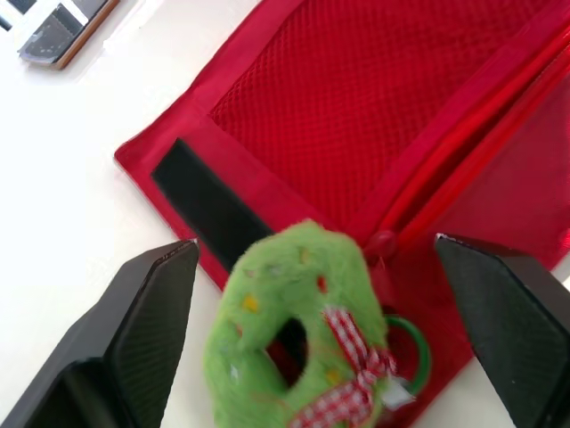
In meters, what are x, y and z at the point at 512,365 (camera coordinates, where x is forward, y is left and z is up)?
(0.069, -0.045, -0.030)

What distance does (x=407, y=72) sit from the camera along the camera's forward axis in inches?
5.83

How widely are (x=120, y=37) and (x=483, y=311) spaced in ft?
1.067

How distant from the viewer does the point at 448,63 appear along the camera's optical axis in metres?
0.141

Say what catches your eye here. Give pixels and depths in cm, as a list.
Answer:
- fuzzy green wreath charm (285, 331): 11.1 cm

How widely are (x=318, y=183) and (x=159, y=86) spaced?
0.144m

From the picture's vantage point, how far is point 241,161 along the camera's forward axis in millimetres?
170

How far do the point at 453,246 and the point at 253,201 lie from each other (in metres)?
0.088

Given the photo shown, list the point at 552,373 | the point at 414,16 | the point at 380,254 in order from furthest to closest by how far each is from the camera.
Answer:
the point at 414,16, the point at 380,254, the point at 552,373

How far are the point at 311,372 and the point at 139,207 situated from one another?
134 millimetres

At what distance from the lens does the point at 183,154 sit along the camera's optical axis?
18.9cm

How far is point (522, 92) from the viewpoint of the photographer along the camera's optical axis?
0.395 ft

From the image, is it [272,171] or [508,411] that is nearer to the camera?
[508,411]

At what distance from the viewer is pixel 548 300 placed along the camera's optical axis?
0.203 feet

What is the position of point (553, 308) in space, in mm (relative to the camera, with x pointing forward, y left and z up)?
(60, -47, -16)

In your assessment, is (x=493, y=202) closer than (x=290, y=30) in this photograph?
Yes

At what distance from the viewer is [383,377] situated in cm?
8.9

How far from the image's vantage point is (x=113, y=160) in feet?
0.696
